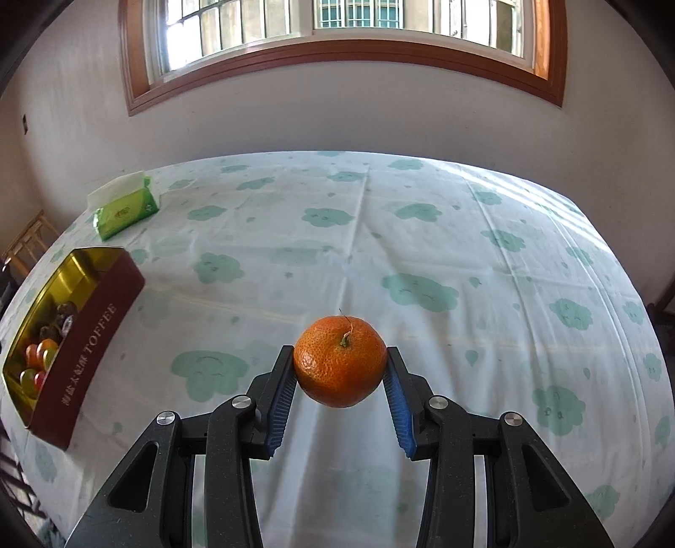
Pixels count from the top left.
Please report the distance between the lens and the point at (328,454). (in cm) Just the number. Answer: 13.6
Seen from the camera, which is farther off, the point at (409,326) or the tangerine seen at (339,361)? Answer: point at (409,326)
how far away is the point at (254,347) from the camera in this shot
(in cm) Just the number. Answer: 19.2
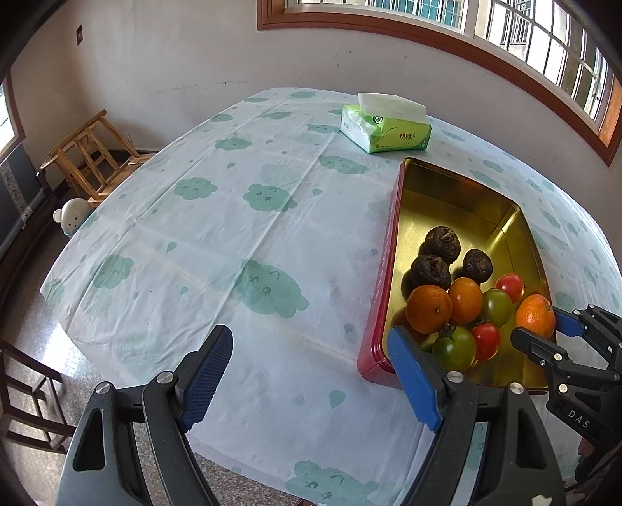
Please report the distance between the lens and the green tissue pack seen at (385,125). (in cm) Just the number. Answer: 30.4
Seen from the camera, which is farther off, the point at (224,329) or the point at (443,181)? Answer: point at (443,181)
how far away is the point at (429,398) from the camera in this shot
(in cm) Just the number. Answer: 6.5
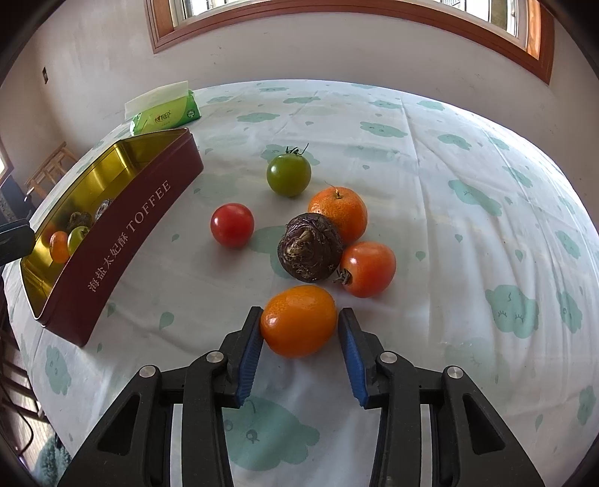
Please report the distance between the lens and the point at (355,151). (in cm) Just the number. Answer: 23.1
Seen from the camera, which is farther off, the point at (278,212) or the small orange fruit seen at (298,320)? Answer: point at (278,212)
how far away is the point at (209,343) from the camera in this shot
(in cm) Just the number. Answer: 12.3
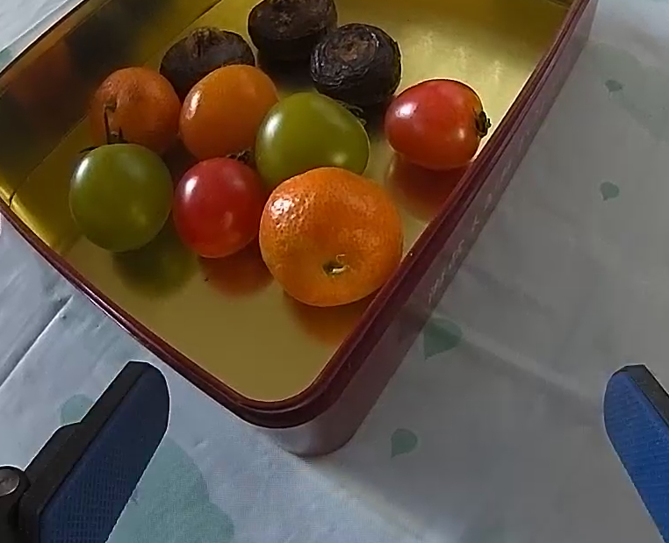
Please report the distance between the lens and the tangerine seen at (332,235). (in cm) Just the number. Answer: 14.1
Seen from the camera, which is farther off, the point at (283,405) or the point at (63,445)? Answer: point at (283,405)
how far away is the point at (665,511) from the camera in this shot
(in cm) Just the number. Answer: 7.5
